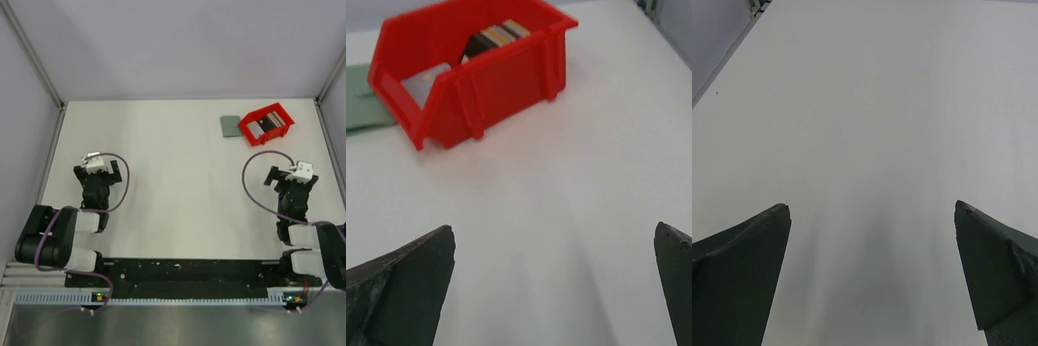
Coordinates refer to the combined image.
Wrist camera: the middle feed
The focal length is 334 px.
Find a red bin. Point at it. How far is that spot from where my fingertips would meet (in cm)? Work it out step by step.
Where the fingertips would meet: pixel (556, 232), depth ≈ 14.9 cm
Red bin: pixel (505, 70), depth ≈ 29.5 cm
Forward = object depth - fingertip depth = 29.5 - 14.9 = 14.6 cm
Right of the fingertips ≈ -4.9 cm
Down from the fingertips ≈ -12.4 cm
Distance = √(forward² + right² + down²) = √(14.6² + (-4.9)² + (-12.4)²) = 19.8 cm
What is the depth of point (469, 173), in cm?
29.7
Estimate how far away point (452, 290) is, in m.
0.23
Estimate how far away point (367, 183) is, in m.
0.29
